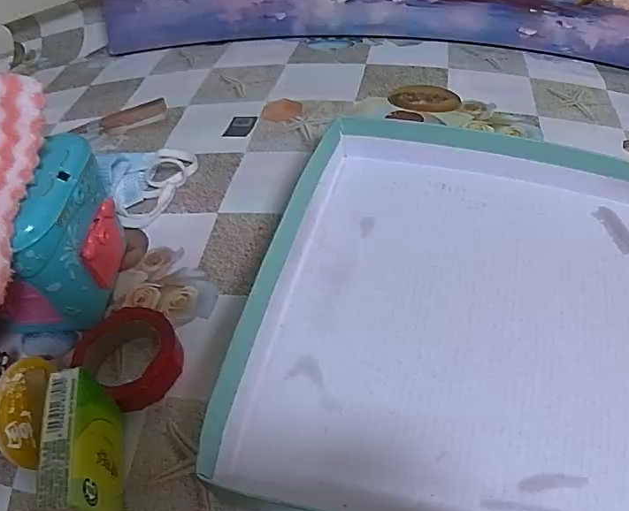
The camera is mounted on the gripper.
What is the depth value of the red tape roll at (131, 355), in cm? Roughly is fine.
Around 27 centimeters

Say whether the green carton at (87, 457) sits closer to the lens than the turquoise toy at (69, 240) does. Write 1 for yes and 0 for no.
1

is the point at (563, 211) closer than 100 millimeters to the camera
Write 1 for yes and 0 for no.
0

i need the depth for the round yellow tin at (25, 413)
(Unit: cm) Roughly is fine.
Around 21 centimeters

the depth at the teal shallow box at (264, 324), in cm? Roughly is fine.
Around 26 centimeters

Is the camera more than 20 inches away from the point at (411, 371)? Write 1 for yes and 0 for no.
0

